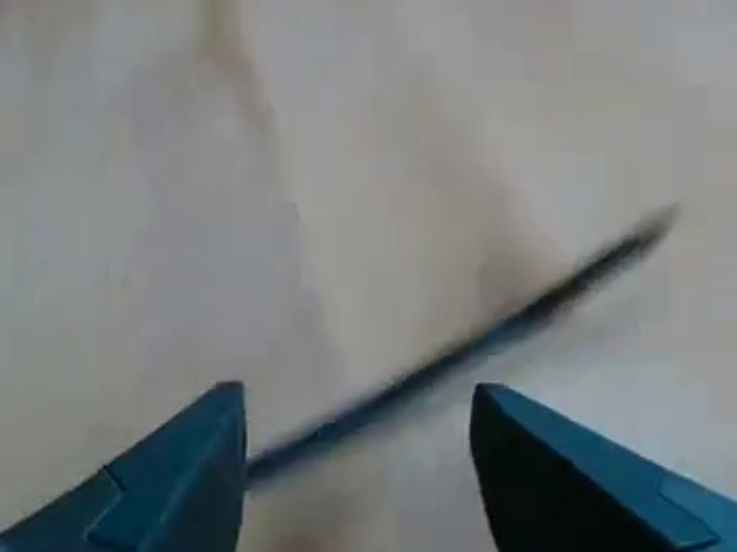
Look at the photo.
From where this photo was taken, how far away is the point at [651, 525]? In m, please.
0.064
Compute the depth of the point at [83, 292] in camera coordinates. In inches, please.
6.2
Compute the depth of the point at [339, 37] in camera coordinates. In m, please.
0.187
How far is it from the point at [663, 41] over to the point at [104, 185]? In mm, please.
138
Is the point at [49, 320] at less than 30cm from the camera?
Yes.
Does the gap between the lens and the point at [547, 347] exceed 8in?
No.
